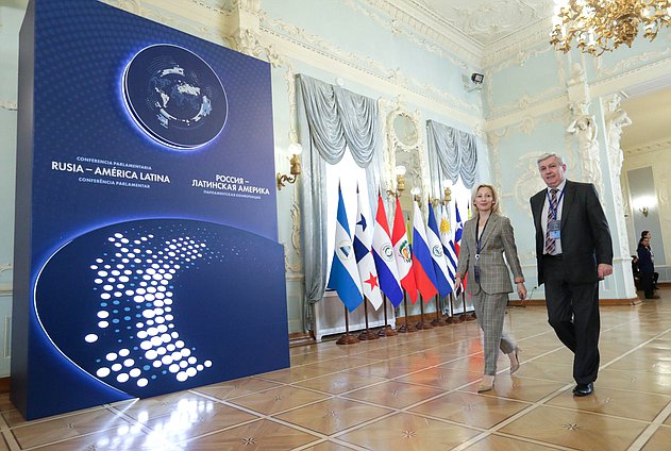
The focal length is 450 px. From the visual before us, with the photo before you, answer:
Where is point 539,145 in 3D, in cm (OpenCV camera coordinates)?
(382, -150, 834)

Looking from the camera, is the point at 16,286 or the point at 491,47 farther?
the point at 491,47

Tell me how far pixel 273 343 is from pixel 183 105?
6.44ft

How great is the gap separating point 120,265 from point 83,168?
0.65 m

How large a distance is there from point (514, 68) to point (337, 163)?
199 inches

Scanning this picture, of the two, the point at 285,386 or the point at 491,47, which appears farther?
the point at 491,47

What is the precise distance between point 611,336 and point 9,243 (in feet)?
17.6

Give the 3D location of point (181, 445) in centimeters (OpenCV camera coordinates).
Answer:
(-69, 98, 198)

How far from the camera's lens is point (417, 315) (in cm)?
663

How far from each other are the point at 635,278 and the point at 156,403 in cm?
1130

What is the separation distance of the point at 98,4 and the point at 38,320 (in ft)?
6.87

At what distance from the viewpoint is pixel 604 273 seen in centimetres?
230

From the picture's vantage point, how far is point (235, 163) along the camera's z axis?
11.7 ft

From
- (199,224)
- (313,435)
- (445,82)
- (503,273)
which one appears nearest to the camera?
(313,435)

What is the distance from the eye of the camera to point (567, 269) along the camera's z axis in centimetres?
241

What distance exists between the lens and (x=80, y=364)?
8.63 feet

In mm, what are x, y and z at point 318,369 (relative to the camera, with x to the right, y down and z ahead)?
(-135, 1146, 3543)

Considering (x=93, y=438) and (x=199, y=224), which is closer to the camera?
(x=93, y=438)

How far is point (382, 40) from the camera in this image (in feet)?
22.9

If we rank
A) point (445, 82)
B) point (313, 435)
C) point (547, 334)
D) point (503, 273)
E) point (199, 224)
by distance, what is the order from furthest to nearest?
point (445, 82)
point (547, 334)
point (199, 224)
point (503, 273)
point (313, 435)

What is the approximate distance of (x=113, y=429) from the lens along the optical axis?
227 centimetres

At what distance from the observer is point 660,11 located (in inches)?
175

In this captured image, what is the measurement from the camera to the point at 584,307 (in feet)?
7.82
